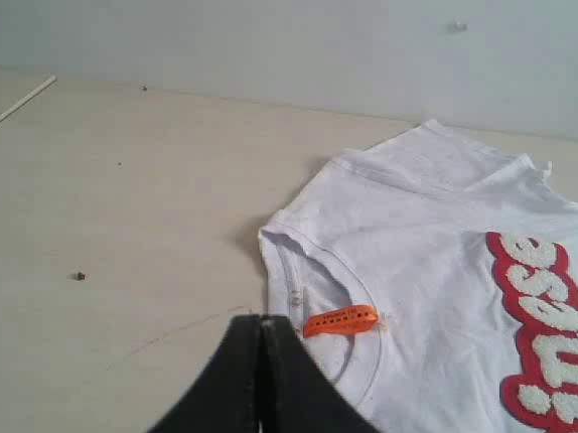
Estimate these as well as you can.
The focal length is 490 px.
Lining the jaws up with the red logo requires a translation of 0.19 metres to the right and 0.13 metres down.
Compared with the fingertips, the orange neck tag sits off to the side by 0.05 metres to the right.
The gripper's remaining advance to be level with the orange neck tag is 0.19 metres.
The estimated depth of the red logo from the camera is 0.34 metres.
